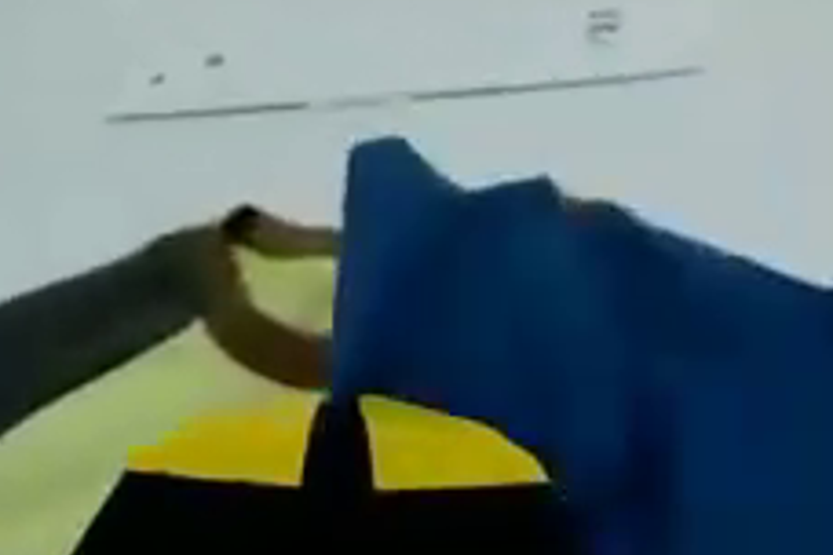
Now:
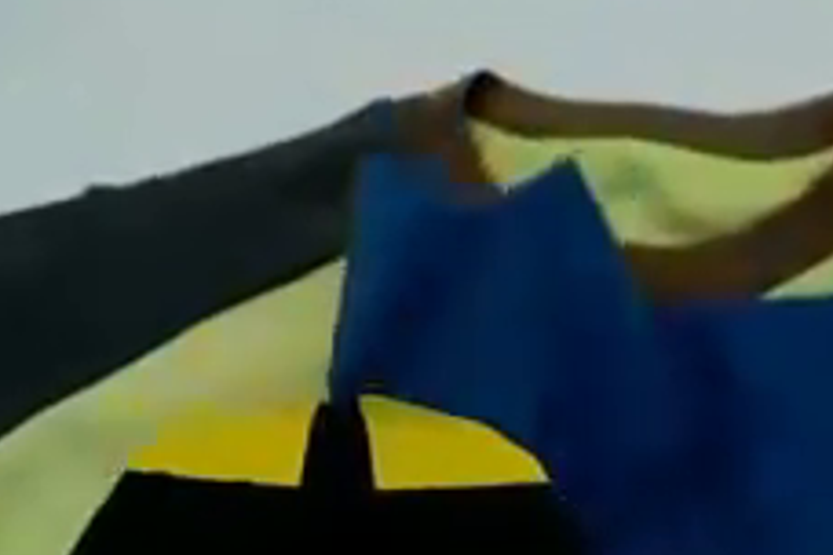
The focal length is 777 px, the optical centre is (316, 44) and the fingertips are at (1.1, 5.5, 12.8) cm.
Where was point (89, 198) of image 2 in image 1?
out of view
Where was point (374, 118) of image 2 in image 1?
[158, 252]
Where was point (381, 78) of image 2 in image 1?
[177, 211]
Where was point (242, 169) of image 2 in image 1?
[78, 286]
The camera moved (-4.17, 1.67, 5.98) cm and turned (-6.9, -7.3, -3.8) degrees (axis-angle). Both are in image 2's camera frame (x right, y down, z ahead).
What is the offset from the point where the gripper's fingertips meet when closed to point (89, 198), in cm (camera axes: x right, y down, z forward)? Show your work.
In image 1: out of view, so can't triangulate
Depth by eye ≈ 27.4 cm
Right of the camera ≈ -8.4 cm
Down from the camera ≈ 5.7 cm
From the fingertips = (right, down, depth) - fingertips = (-8.4, 5.7, 27.4) - (1.1, 5.5, 12.8) = (-9.5, 0.2, 14.6) cm
If I closed now, would that point be between the fingertips? no
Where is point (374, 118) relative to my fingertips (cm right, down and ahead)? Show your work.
In image 1: (158, 252)
Lens distortion: small
Without the rotation = (158, 252) rotated by (6.9, 7.3, 3.8) degrees = (252, 144)
Parallax in x = 252 - 374 = -122 px
Pixels from centre = 252 - 316 = -64 px
Depth = (focal length · move right - pixels from centre · move ahead) / parallax = (777 · (-4.17) - (-64) · 5.98) / (-122) = (-3240.09 - (-382.72)) / (-122) = -2857.37 / (-122) = 23.4 cm
Right of the camera = (x - centre x) · depth / focal length = (374 - 316) · 23.4 / 777 = 1.7 cm
Down from the camera = (y - centre y) · depth / focal length = (118 - 44) · 23.4 / 777 = 2.2 cm
From the fingertips = (right, down, depth) - fingertips = (1.7, 2.2, 23.4) - (1.1, 5.5, 12.8) = (0.6, -3.3, 10.6) cm
If I closed now, would that point be between the fingertips? no
